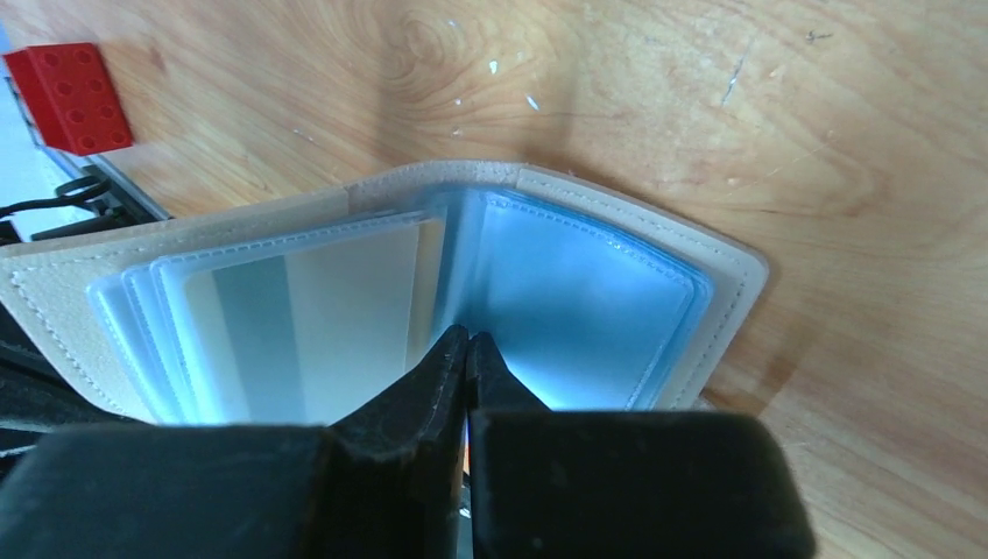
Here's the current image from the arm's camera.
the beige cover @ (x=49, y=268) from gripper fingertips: 3.8 inches
